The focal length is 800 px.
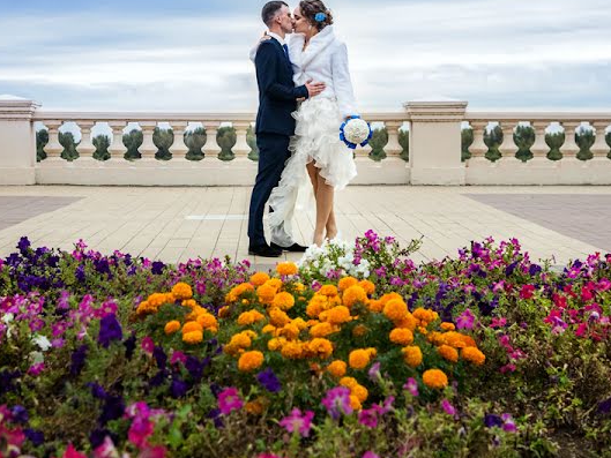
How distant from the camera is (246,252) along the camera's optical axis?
307 inches

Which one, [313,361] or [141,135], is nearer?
[313,361]

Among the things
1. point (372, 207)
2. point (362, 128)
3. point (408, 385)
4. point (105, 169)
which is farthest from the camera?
point (105, 169)

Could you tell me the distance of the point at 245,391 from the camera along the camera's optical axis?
139 inches

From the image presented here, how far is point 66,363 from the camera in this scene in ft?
12.1

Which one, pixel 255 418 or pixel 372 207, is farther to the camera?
pixel 372 207

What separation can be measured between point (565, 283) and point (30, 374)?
381cm

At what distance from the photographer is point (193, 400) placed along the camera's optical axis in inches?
133

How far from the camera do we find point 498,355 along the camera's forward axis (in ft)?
13.5

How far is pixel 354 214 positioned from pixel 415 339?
23.5 feet

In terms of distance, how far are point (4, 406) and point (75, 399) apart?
50cm

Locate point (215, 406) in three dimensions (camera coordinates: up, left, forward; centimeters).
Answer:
(-69, 35, 318)

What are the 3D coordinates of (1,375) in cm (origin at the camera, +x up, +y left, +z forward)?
(-61, 127, 339)

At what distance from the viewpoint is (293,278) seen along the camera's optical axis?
503 cm

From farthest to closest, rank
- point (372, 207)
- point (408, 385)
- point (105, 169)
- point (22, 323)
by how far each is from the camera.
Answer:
point (105, 169)
point (372, 207)
point (22, 323)
point (408, 385)

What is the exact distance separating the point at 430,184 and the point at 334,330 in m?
12.1

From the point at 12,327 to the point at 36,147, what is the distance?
12.5 meters

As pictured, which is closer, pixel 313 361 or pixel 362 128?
pixel 313 361

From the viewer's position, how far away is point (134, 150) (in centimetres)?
1650

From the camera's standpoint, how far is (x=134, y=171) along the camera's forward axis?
15.7m

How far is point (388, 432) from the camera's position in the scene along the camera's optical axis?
3.19 m

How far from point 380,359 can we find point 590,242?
5.64 metres

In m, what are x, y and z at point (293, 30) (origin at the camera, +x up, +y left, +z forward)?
(1.86, 0.11, 7.44)
